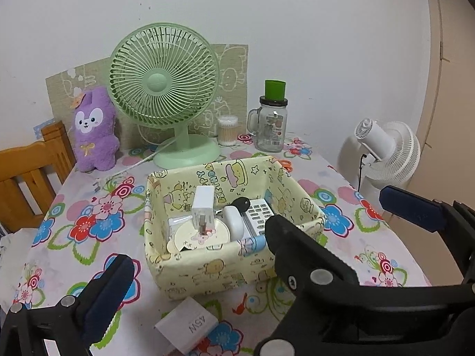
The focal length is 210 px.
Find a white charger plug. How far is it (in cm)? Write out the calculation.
Location: (203, 210)
Edges: (203, 185), (203, 234)
Span in the image = 234 - 185 = 49 px
True span ≈ 6.4 cm
Distance from the camera = focal length · true span / span in the image = 210 · 6.4 / 49 = 27.4 cm
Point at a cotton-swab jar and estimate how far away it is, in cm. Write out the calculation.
Location: (227, 130)
Edges: (227, 115), (227, 146)
Span in the image = 146 - 115 = 31 px
True span ≈ 8.7 cm
Distance from the camera = focal length · true span / span in the image = 210 · 8.7 / 31 = 58.9 cm
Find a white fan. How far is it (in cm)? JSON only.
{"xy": [385, 152], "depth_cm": 58.3}
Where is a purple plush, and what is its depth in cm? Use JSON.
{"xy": [95, 131], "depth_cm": 45.1}
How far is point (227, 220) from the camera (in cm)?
29.4
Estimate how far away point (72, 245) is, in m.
0.308
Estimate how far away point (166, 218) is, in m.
0.329
